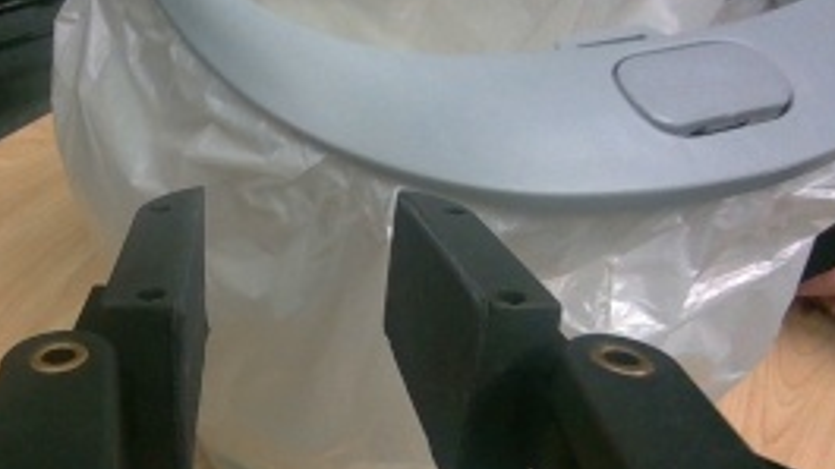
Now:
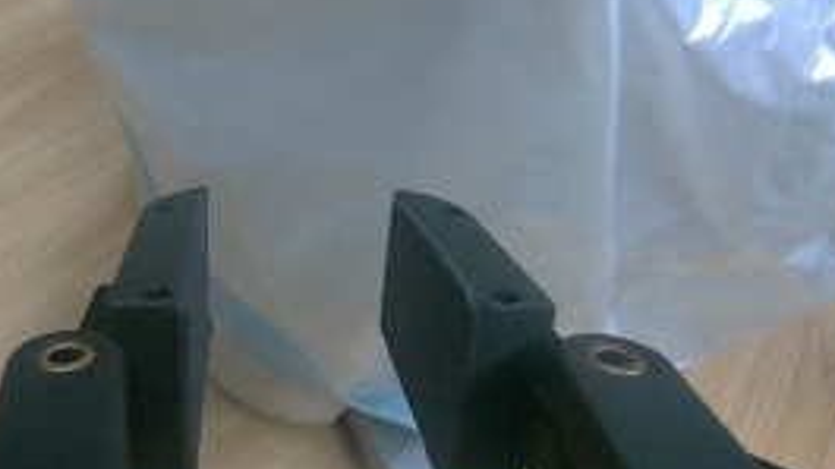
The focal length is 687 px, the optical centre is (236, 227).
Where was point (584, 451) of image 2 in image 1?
on the gripper
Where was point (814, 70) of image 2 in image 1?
hidden
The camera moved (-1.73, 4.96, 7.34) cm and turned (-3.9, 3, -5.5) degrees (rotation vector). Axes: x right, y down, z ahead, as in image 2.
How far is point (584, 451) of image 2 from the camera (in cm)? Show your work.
Match in image 1: it moves with the camera, so can't triangulate
Depth: about 6.2 cm
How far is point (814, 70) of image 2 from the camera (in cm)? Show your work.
Match in image 1: hidden, so can't triangulate
Depth: about 8.5 cm
